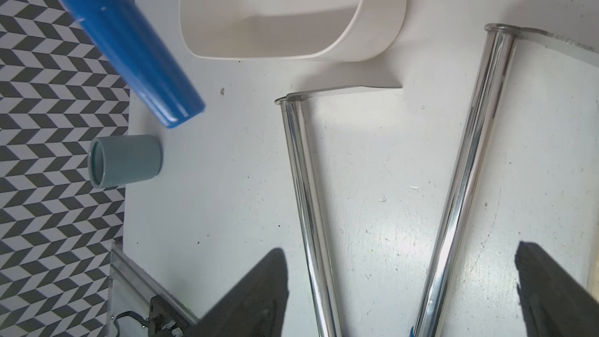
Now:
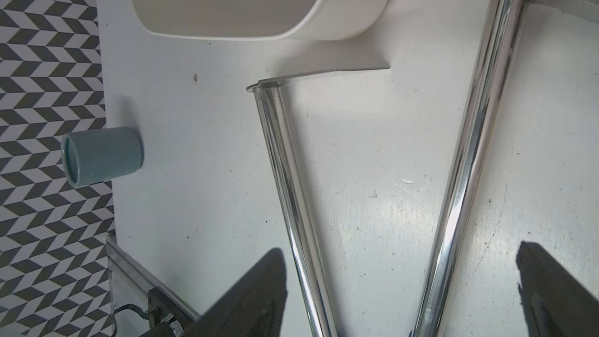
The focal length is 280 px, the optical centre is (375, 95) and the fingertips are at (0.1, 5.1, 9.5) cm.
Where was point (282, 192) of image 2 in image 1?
[298, 195]
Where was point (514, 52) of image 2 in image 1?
[505, 78]
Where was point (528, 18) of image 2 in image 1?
[518, 51]
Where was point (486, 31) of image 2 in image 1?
[484, 61]
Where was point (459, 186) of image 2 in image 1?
[459, 190]
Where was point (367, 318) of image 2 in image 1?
[371, 319]
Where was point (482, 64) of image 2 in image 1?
[480, 88]
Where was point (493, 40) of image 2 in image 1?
[489, 69]
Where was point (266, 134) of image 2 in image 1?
[288, 141]
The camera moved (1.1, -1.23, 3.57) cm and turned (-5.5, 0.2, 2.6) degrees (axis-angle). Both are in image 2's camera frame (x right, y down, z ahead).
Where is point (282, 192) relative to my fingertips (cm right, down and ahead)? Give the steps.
Same point in image 1: (298, 195)
Lens distortion: small
Corrected for the turn = (298, 195) rotated by (5.5, -0.2, -2.6) degrees = (303, 169)
Parallax in y = 169 - 192 = -23 px
Pixels from centre = 169 - 95 = 74 px
Depth = (focal length × move down - pixels from centre × move ahead) / parallax = (280 × (-1.23) - 74 × 3.57) / (-23) = (-344.4 - 264.18) / (-23) = -608.58 / (-23) = 26.5 cm
Right of the camera ≈ -8.9 cm
Down from the camera ≈ 8.5 cm
Offset = (right, down, depth) - fingertips = (-8.9, 8.5, 26.5) - (0.1, 5.1, 9.5) = (-9.0, 3.4, 17.0) cm
Between the fingers? no
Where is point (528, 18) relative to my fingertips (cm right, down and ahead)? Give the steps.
Same point in image 1: (518, 51)
Lens distortion: small, but non-square pixels can throw off triangulation
Depth by eye ≈ 16.7 cm
Right of the camera ≈ 9.2 cm
Down from the camera ≈ -4.3 cm
Offset = (right, down, depth) - fingertips = (9.2, -4.3, 16.7) - (0.1, 5.1, 9.5) = (9.1, -9.4, 7.2) cm
Between the fingers? no
